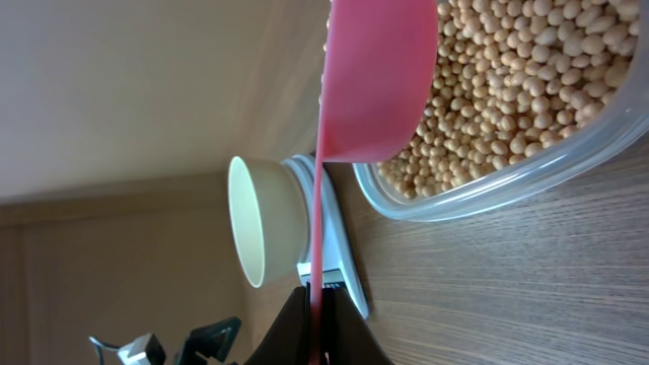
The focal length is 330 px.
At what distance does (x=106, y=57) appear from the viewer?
54.4 centimetres

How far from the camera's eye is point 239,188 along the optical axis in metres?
0.48

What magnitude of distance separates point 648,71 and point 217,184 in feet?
3.86

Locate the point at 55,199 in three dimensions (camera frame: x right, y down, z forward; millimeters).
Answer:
(-794, 51, 972)

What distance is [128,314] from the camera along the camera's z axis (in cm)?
98.1

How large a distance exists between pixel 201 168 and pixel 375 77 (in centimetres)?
111.2

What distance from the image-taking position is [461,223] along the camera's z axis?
9.20 inches

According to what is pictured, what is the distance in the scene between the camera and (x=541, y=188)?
118 millimetres

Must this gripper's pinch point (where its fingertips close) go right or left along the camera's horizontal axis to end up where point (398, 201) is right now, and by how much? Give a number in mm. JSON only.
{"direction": "right", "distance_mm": 45}

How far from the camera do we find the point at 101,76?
58.4cm

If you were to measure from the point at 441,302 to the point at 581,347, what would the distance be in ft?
0.33

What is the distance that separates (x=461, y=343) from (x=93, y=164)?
0.99 meters

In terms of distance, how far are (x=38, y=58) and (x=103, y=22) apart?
132 mm

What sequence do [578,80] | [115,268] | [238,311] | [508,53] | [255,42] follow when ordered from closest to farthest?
1. [578,80]
2. [508,53]
3. [255,42]
4. [115,268]
5. [238,311]

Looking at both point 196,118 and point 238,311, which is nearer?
point 196,118

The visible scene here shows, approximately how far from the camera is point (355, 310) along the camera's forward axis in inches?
3.00

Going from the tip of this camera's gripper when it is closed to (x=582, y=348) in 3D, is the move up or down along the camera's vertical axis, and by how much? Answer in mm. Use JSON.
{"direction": "down", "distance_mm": 53}

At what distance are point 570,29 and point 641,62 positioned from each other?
0.168ft

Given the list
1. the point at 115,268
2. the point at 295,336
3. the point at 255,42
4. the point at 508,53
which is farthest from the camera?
the point at 115,268

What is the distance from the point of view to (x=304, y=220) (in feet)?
1.25

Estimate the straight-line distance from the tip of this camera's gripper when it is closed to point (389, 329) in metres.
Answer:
0.28

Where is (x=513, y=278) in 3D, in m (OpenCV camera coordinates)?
(0.120, 0.060, 0.202)

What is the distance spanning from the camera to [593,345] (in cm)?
16.7

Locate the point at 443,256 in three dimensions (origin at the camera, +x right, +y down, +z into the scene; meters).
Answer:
(0.095, 0.057, 0.254)

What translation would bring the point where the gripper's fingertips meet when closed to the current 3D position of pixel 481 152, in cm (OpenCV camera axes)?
(8.0, -4.9, 6.8)

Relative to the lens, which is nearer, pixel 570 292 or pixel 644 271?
pixel 644 271
